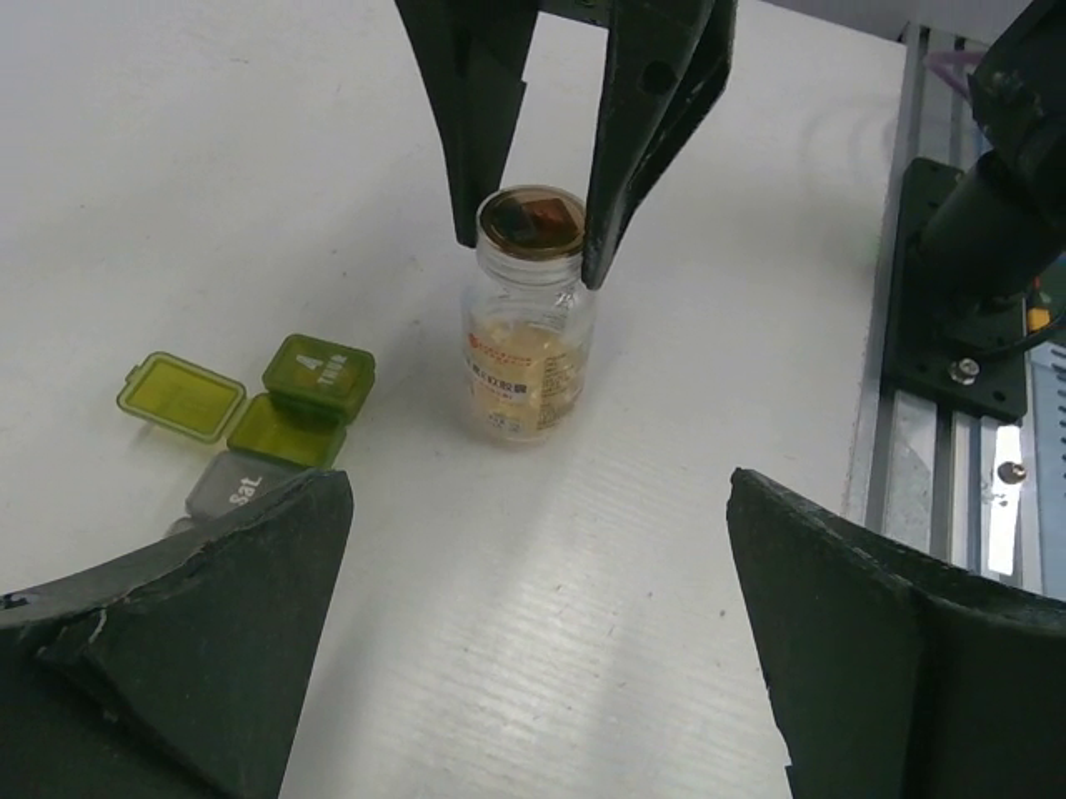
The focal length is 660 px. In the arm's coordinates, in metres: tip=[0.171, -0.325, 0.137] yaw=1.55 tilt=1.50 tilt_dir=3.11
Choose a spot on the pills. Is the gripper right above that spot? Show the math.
Pills: at (538, 392)
Going straight down, the gripper lands at: (499, 633)
Gap right in the image ≈ 0.009 m
Gap up in the image ≈ 0.081 m
Image right, in the arm's axes = (cos(yaw), sin(yaw)) = (cos(1.55), sin(1.55)) = (0.021, 1.000)
Image up, in the arm's axes = (-sin(yaw), cos(yaw)) = (-1.000, 0.021)
Move = gap right × image right + gap up × image up = 0.009 × (0.021, 1.000) + 0.081 × (-1.000, 0.021) = (-0.081, 0.011) m
New position = tip + move = (0.171, -0.325) + (-0.081, 0.011) = (0.090, -0.314) m
Length of the move = √((-0.081)² + 0.011²) = 0.082 m
Lined up (within 0.02 m)? 0.082 ≥ 0.02, so no
